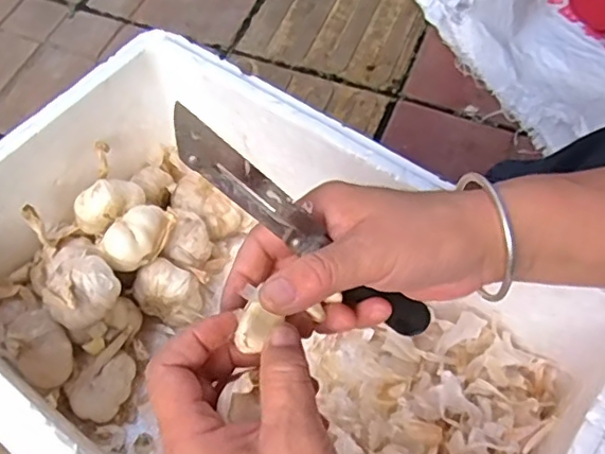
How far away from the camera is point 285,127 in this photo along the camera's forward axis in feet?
1.484

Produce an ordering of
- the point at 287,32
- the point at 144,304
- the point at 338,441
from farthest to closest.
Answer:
the point at 287,32 → the point at 144,304 → the point at 338,441

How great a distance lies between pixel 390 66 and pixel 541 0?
0.312 metres

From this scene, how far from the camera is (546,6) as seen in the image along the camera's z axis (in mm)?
1108

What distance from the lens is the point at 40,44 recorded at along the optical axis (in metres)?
1.082

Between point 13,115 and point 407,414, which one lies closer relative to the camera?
point 407,414

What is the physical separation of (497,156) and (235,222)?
1.800ft

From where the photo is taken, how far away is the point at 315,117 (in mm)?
447

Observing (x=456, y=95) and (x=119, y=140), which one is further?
(x=456, y=95)

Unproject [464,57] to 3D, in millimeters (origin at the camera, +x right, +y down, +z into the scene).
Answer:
(273, -285, 1041)

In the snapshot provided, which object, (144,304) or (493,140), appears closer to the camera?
(144,304)

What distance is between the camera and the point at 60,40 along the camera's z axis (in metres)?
1.082

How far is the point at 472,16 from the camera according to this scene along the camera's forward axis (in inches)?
40.19

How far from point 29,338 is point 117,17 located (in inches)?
33.19

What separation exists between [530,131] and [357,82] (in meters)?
0.287

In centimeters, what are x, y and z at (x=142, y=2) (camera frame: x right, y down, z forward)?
(-29.7, -41.6, 114.2)

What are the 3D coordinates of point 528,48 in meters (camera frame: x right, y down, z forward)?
(0.386, -0.305, 1.056)

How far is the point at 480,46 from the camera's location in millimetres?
1026

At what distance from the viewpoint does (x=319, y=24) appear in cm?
110.8

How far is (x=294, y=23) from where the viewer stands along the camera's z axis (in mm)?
1109

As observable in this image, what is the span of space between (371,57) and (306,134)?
664 mm

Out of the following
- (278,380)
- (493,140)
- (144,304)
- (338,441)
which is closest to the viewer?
(278,380)

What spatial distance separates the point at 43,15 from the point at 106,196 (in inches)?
31.69
